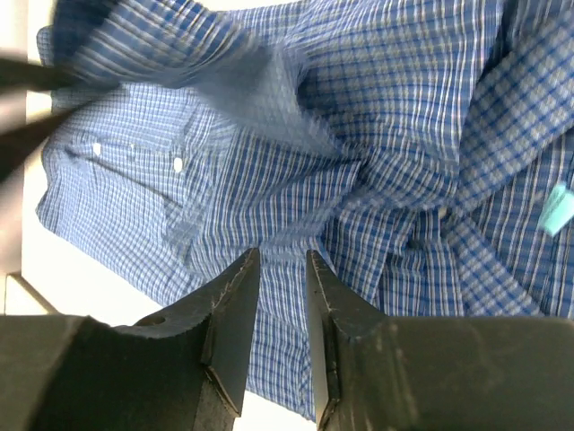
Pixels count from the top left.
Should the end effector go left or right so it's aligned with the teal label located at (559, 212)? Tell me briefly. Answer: Right, I think.
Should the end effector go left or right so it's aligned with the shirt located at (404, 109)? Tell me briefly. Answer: Right, I think.
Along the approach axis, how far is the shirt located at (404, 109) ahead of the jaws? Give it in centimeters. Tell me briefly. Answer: About 9.0 cm along the axis.
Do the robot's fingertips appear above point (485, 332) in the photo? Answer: Yes.
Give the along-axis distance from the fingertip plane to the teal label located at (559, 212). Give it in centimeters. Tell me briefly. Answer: It's 2.5 cm.
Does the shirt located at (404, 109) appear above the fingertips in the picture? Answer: Yes.
